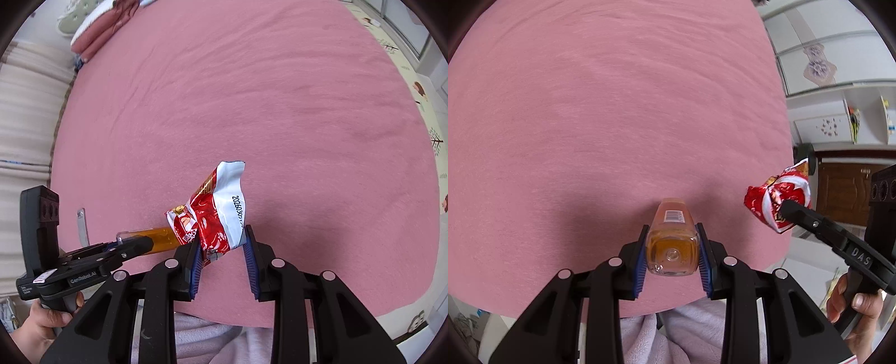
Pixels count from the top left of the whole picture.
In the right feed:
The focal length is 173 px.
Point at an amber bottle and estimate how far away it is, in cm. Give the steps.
Location: (672, 246)
Opposite edges: (646, 237), (698, 237)
Apparent span = 698 - 646 = 52 px
True span ~ 2.8 cm
Distance = focal length * true span / apparent span = 173 * 2.8 / 52 = 9.3 cm
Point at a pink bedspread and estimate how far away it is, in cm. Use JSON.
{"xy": [602, 112], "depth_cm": 19.5}
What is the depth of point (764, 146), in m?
0.350
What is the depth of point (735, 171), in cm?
30.2
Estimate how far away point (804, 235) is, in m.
1.480
